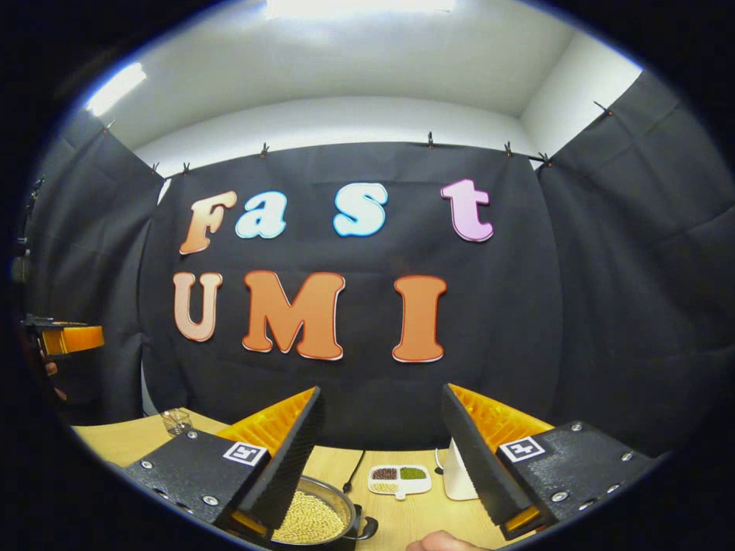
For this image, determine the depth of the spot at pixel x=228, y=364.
About 27.5 inches

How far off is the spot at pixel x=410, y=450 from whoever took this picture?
About 23.5 inches

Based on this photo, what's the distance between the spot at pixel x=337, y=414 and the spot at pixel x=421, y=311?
About 16.7 inches

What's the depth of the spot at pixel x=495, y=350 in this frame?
About 25.0 inches

